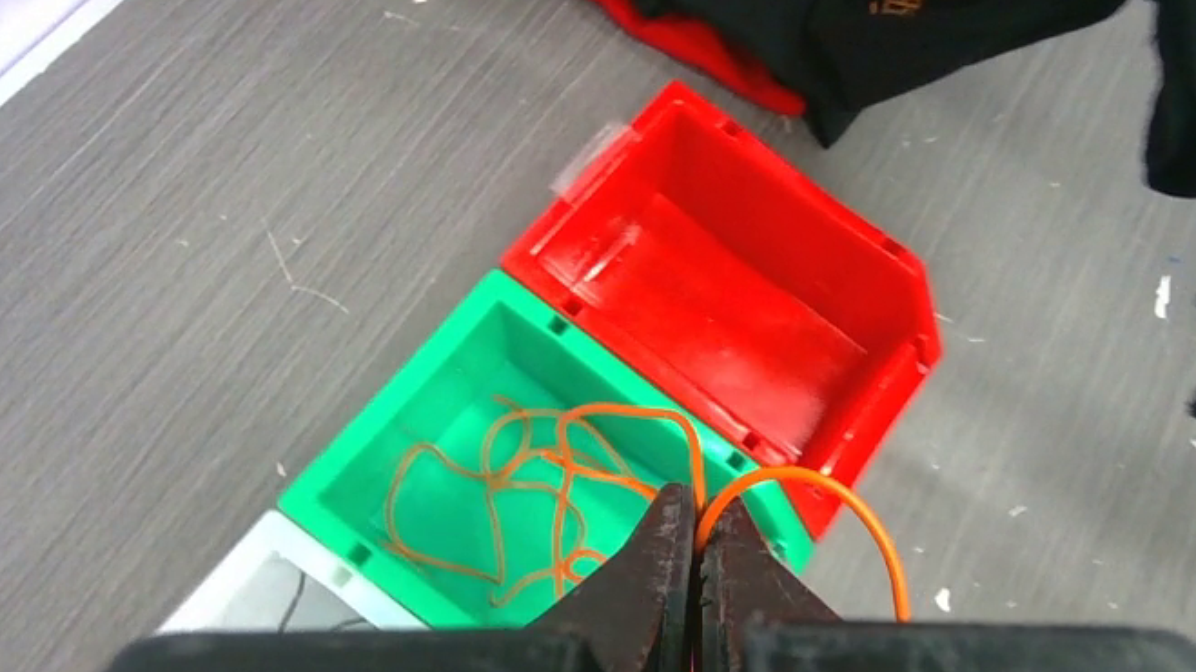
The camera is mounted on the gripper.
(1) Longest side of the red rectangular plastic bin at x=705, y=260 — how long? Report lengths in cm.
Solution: 18.1cm end to end.
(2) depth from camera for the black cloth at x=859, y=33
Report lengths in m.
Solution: That's 0.364m.
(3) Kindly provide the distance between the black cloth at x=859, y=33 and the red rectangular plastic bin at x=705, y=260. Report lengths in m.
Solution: It comes to 0.130m.
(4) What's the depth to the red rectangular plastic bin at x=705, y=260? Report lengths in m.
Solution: Roughly 0.412m.
